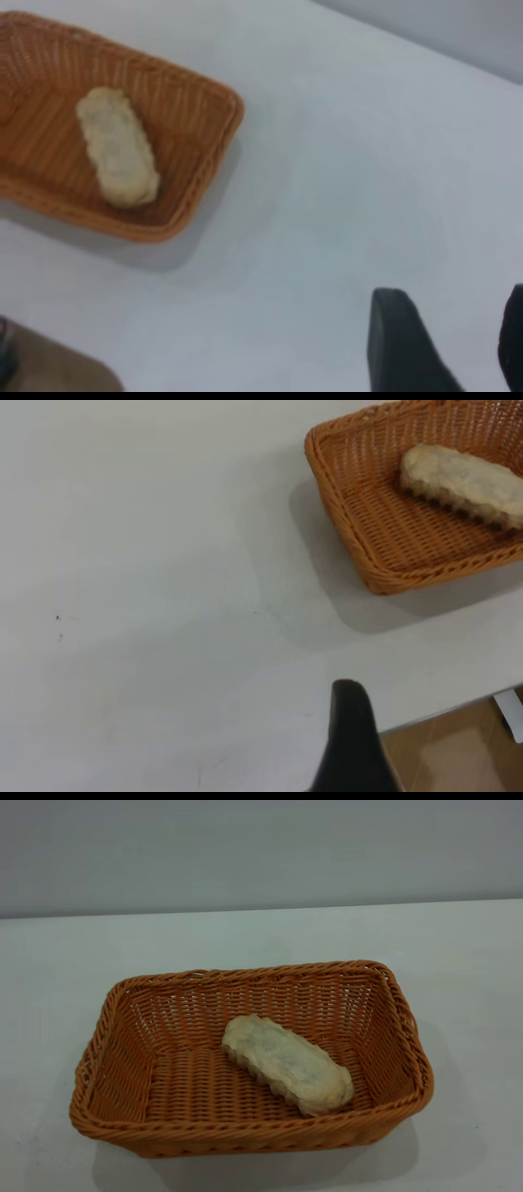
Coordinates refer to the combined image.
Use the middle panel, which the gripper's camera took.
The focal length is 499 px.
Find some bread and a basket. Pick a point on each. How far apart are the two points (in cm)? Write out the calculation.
Bread: at (461, 486), depth ≈ 51.6 cm
Basket: at (384, 538), depth ≈ 53.5 cm
Difference across the image ≈ 8.9 cm
Depth difference = 53.5 − 51.6 = 1.9 cm
Distance = √(difference across the image² + depth difference²) = √(8.9² + 1.9²) = 9.1 cm
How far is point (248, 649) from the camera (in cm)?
48.5
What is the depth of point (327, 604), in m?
0.512
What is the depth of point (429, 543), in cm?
53.5
